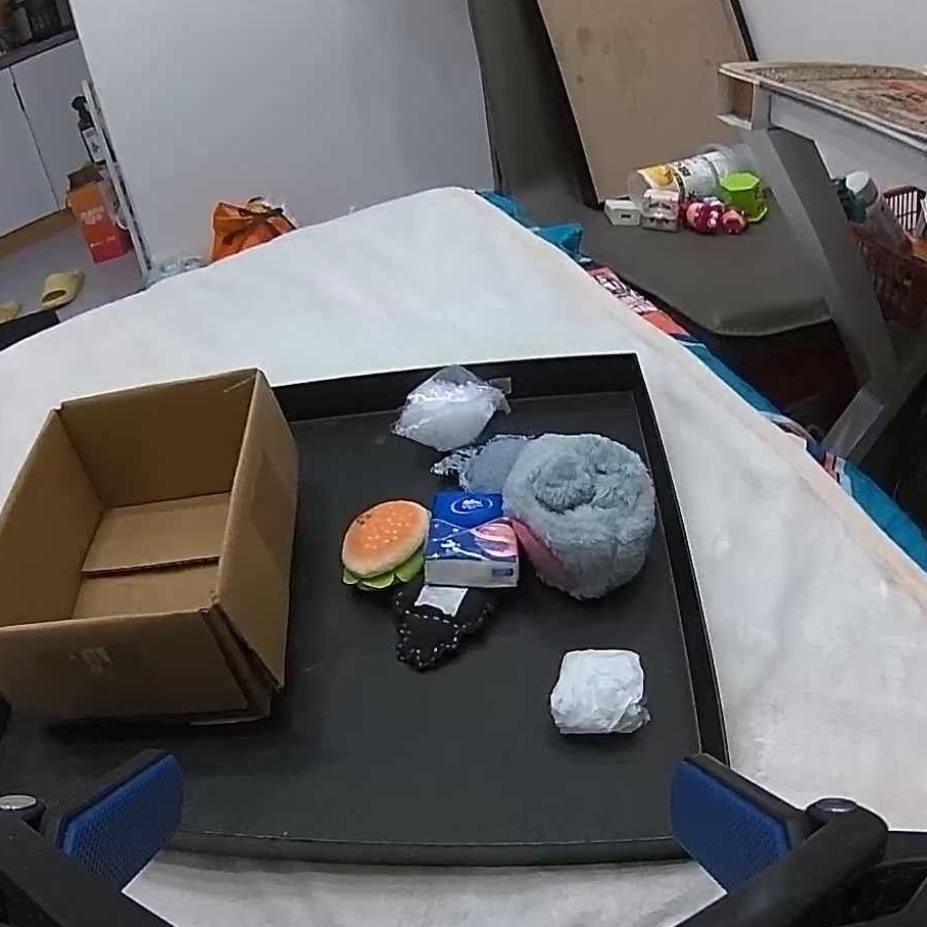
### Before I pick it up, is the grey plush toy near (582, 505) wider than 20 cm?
no

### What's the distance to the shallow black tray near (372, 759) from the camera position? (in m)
0.359 m

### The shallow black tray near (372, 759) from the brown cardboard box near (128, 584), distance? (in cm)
19.8 cm

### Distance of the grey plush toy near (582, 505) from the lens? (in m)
0.378 m

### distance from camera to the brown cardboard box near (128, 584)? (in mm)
447 mm

